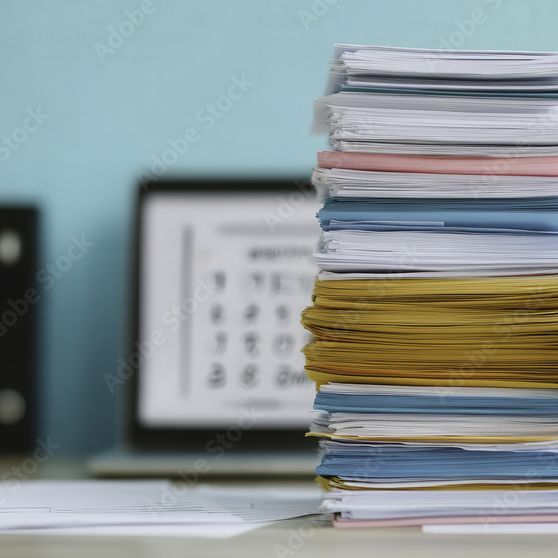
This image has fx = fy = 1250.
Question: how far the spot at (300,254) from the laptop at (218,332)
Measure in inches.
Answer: 4.8 inches

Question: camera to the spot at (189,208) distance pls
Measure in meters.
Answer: 1.350 meters

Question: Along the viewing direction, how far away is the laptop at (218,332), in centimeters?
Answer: 133.6 centimeters

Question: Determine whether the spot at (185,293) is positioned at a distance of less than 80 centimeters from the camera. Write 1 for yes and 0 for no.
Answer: 0

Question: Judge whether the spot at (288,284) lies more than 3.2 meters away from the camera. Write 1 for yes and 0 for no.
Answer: 0

